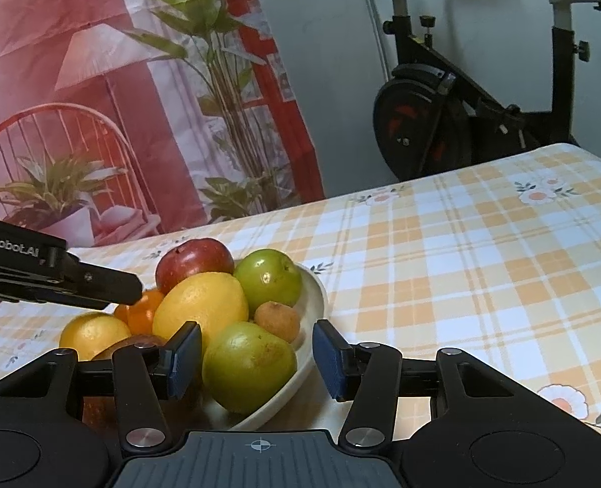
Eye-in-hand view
- From this vantage point, how far off is the point at (398,341)? Give it in centimeters. Format: JSON
- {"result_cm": 20.1}
- From this vantage point, how far off is the green pear-ish fruit at (249,372)? Give it in centimeters. Format: JSON
- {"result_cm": 15.9}
- From this vantage point, how far off is the plate at (316,291)? Give it in centimeters. Format: JSON
- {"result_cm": 22.8}
- From this vantage point, how far off is the point at (306,101)? Give it in centimeters. Format: JSON
- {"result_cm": 144.4}
- From this vantage point, how far off is the point at (123,205)? Give it in centimeters. Format: JSON
- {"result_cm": 75.6}
- From this vantage point, how far off is the checked tablecloth at (498,281)? Give it in centimeters. Format: JSON
- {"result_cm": 21.4}
- What is the Euclidean distance between the plate at (316,291) and the checked tablecloth at (498,281)? Give it in centimeters. Format: JSON
- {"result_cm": 11.9}
